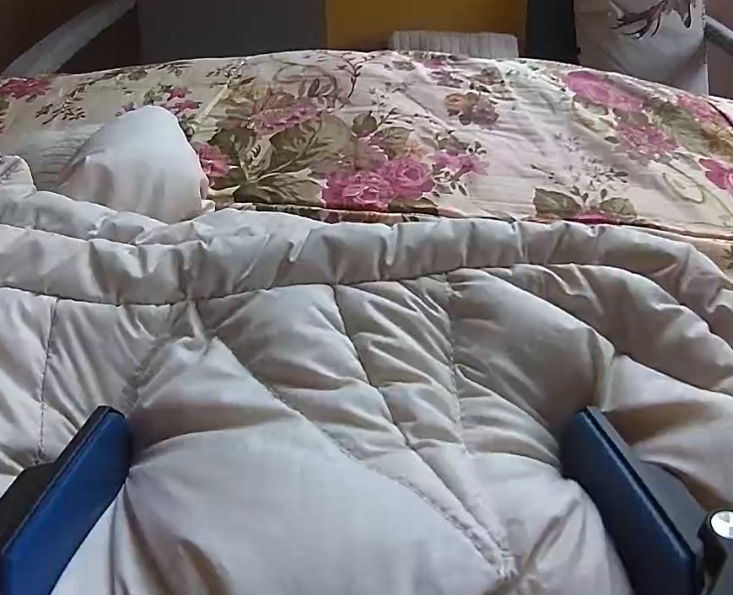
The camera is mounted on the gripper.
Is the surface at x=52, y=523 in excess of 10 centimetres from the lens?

No.

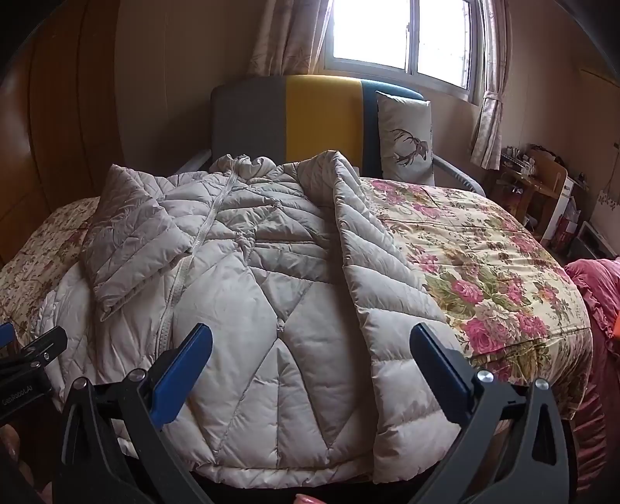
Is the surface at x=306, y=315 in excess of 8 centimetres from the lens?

Yes.

